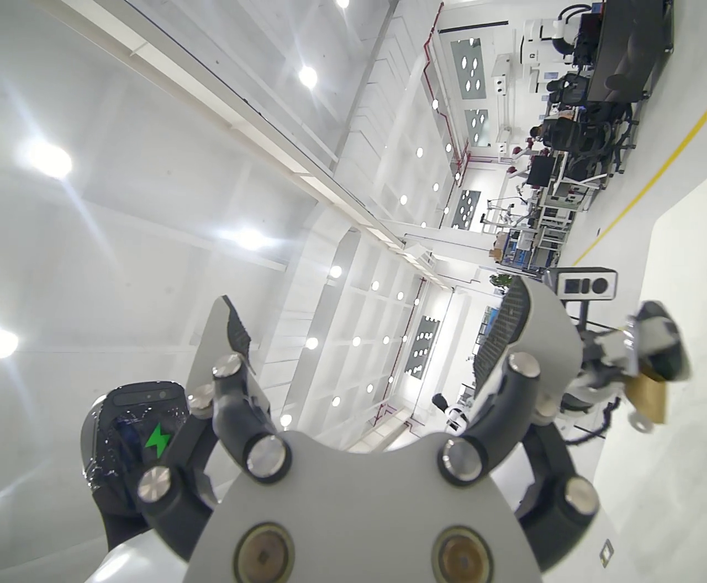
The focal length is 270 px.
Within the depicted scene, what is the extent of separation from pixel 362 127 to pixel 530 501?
4879mm

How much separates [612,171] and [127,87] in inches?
224.40

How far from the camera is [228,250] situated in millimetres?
3232

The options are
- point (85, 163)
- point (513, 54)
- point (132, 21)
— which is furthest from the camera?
point (513, 54)

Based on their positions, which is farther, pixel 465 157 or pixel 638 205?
pixel 465 157

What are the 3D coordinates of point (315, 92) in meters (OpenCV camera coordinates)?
(-0.673, -2.803, 3.864)

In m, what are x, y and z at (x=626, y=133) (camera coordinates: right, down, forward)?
(3.321, -1.824, 3.079)

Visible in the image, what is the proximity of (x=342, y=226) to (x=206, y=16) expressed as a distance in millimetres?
2988

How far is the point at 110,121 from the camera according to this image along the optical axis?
2084mm

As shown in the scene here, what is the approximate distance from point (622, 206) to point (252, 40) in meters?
4.762

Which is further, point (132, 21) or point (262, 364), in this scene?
point (262, 364)

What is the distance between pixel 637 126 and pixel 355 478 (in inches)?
189.90

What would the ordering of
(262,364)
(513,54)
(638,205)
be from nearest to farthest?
(638,205) → (262,364) → (513,54)

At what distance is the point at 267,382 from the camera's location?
4.124 m

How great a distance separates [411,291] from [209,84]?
20.858 ft

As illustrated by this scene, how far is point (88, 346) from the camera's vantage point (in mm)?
2310

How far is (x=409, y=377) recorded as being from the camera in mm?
7574

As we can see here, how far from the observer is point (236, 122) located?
2479 mm

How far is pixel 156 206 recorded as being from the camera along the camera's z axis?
2528 mm

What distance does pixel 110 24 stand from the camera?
4.798ft

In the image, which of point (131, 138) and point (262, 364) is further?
point (262, 364)

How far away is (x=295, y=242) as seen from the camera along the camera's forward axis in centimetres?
403.4

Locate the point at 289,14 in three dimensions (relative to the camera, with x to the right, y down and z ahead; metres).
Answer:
(-0.923, -3.408, 3.171)
